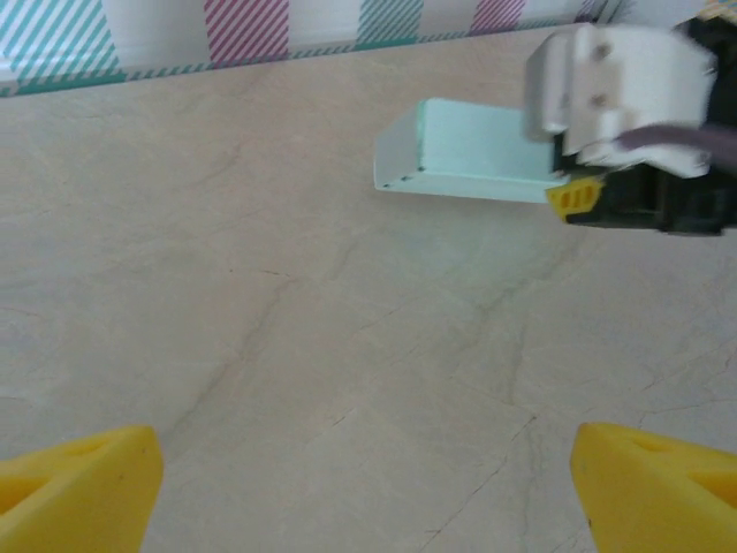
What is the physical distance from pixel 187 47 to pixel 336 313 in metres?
0.33

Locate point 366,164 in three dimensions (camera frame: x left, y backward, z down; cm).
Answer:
(-0.4, -40.7, -10.2)

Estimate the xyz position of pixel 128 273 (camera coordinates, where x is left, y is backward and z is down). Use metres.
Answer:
(0.159, -0.306, -0.003)

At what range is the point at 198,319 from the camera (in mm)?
295

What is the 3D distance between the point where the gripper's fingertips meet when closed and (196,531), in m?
0.18

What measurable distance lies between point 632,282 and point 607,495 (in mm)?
344

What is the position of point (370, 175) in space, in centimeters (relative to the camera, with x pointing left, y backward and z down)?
(-0.7, -39.9, -9.0)

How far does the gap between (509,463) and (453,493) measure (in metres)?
0.04

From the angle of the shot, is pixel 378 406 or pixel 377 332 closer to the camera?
pixel 378 406

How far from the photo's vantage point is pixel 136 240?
0.32 m

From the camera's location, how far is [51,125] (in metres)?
0.38

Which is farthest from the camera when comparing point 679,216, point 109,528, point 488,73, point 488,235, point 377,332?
point 488,73

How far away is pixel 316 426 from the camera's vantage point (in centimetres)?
26.6

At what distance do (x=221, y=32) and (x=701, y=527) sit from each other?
52.3 cm

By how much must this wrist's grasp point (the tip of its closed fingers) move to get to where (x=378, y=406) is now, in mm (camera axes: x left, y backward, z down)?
(-9, -186, 44)

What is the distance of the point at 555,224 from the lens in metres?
0.40

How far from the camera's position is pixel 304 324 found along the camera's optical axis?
0.997ft

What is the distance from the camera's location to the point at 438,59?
1.751 feet

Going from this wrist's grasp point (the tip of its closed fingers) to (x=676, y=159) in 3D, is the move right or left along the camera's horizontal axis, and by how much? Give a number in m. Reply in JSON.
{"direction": "right", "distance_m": 0.134}

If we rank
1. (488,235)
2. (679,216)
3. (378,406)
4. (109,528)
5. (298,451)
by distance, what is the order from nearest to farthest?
1. (109,528)
2. (679,216)
3. (298,451)
4. (378,406)
5. (488,235)

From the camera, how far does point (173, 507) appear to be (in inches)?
9.10

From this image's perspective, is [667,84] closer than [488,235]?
Yes

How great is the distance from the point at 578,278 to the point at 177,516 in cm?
32.7

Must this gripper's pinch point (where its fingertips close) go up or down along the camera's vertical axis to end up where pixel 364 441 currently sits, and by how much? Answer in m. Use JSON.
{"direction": "down", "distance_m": 0.061}

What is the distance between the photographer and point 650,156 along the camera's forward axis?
18.8 centimetres

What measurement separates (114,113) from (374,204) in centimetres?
24.4

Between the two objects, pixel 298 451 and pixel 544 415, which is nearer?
pixel 298 451
